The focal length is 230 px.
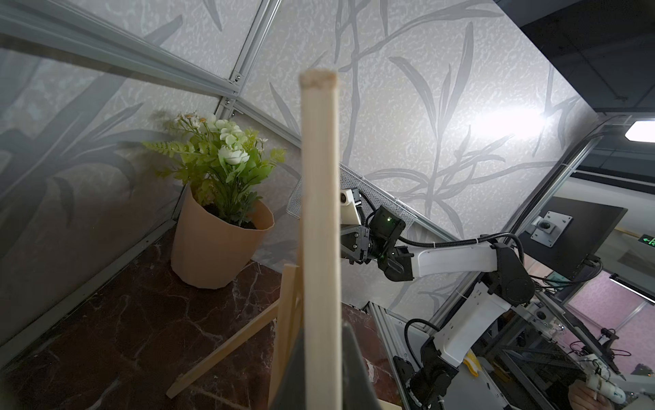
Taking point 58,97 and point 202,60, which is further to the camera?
point 202,60

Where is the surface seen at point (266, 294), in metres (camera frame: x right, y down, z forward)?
(-0.162, 0.231, 0.626)

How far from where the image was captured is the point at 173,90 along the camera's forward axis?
0.410 metres

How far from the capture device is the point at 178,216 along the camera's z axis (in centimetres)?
68.0

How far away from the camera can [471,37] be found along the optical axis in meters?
0.650

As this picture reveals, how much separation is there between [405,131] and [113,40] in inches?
26.65

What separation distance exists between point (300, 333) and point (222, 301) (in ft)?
1.743

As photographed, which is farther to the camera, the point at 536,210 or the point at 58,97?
the point at 536,210

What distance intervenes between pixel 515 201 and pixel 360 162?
1.950 feet

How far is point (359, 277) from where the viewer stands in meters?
0.866

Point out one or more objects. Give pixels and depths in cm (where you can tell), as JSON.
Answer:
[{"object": "lit ceiling panel", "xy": [642, 131]}, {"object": "dark monitor", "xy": [581, 242], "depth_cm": 71.2}, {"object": "tan pot", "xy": [212, 248], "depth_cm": 46.8}]

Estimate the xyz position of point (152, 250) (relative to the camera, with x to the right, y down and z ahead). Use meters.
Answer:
(-0.402, 0.102, 0.531)

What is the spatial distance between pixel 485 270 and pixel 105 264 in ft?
2.595

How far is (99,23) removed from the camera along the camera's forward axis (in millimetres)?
191

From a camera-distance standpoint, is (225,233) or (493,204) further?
(493,204)

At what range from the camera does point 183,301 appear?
1.552ft

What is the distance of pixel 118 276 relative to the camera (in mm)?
439

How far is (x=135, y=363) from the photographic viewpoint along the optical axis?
1.143ft
